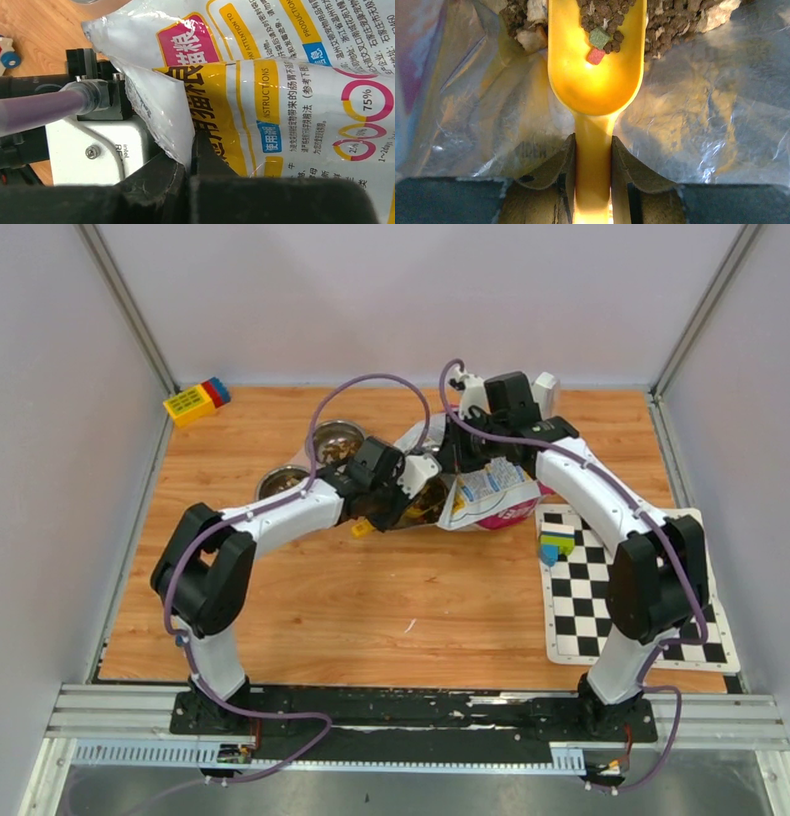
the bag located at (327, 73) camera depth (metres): 0.122
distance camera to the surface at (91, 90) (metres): 0.105
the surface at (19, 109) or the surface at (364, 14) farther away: surface at (364, 14)
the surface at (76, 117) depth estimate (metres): 0.120
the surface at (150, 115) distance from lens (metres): 0.114
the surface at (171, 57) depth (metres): 0.149
